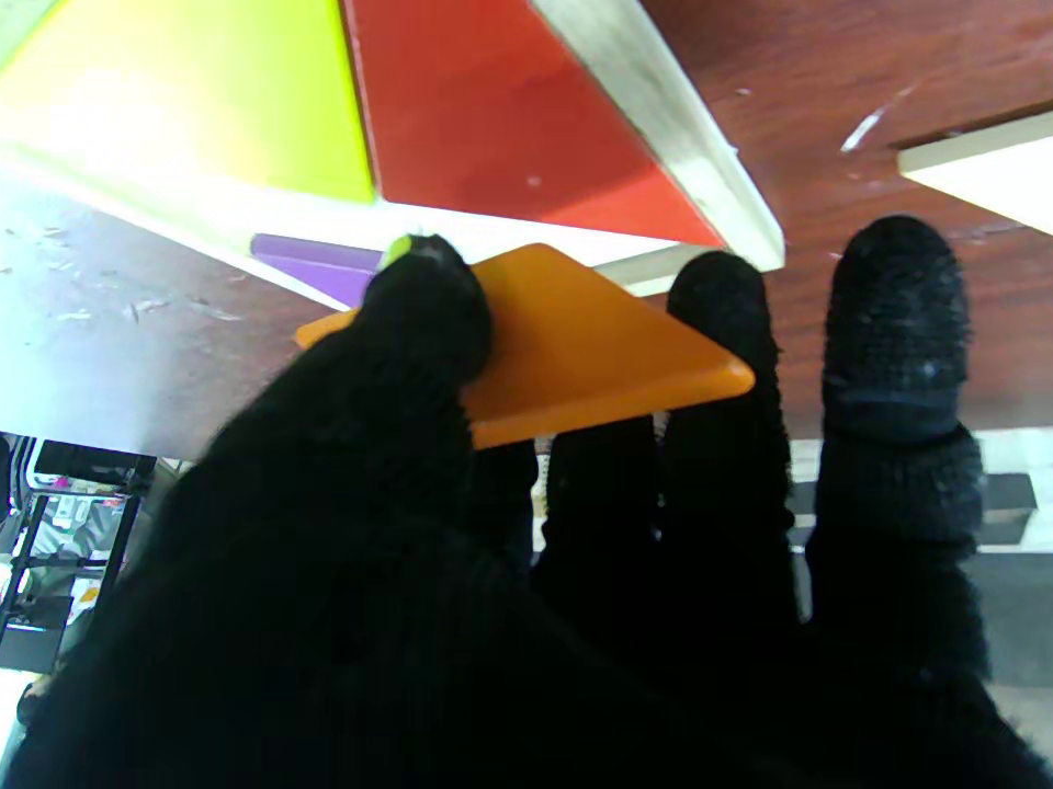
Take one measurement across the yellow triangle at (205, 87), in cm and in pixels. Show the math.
True size ≈ 6.6 cm
Edges: (5, 68), (356, 102)
Size in pixels = sqrt((356 - 5)^2 + (102 - 68)^2) = 353 px
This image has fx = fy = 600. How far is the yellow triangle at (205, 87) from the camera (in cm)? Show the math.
Distance from the camera = focal length * true size / size in pixels = 600 * 6.6 / 353 = 11.2 cm
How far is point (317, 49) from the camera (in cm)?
10.6
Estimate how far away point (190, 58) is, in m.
0.108
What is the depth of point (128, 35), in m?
0.103
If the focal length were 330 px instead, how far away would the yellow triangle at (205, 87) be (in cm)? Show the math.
Distance from the camera = focal length * true size / size in pixels = 330 * 6.6 / 353 = 6.2 cm
